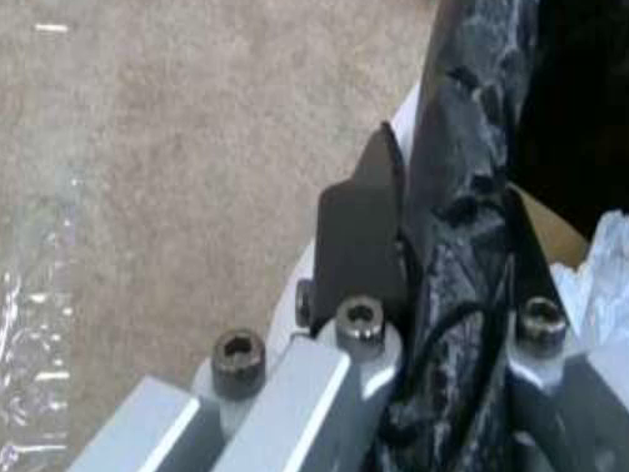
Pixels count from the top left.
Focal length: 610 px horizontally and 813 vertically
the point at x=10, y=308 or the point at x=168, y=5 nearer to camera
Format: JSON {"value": "point at x=10, y=308"}
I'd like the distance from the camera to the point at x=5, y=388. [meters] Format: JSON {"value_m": 0.437}
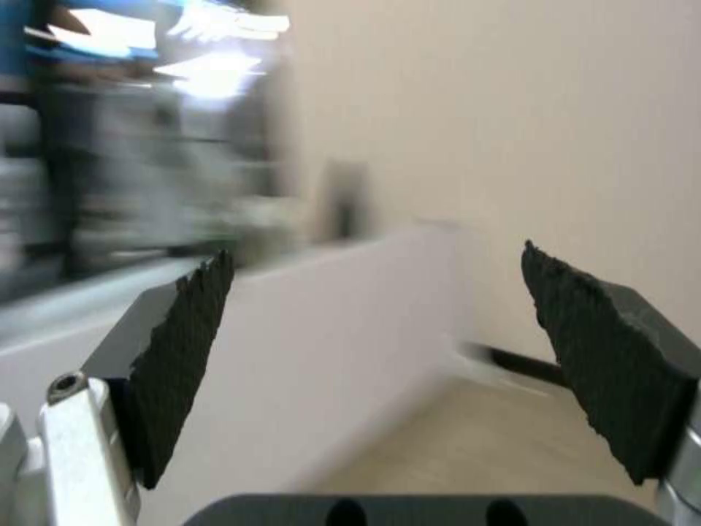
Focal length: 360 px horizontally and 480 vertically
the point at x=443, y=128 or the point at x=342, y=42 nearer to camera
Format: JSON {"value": "point at x=443, y=128"}
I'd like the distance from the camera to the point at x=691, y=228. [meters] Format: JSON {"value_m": 0.799}
